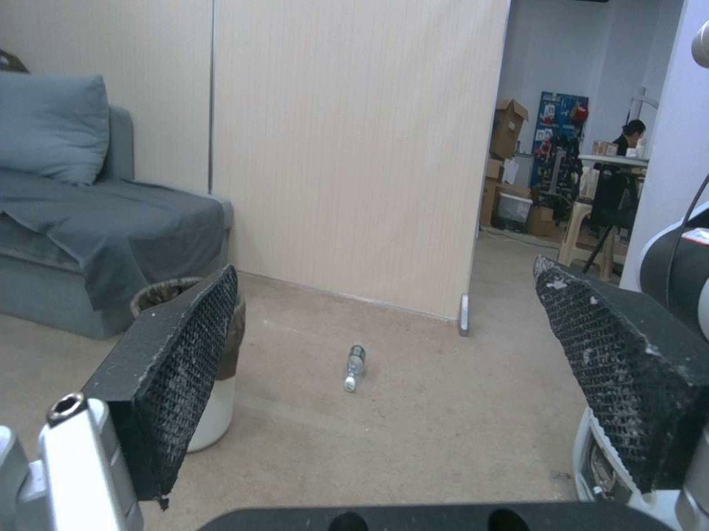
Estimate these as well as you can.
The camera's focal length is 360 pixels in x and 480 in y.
- Between the point at (308, 314) and the point at (502, 373), what's the distance?
1: 7.0 m
2: 3.4 m
3: 0.8 m
4: 1.6 m
- 3
- For this image, determine the depth of the point at (502, 373).
1: 1.3 m
2: 1.0 m
- 1
- What's the range from the camera to the point at (308, 314)?
1: 1.5 m
2: 2.4 m
- 1
- What's the distance to the point at (37, 382) from the camera position?
1: 0.6 m
2: 0.9 m
3: 0.4 m
4: 1.4 m
- 2
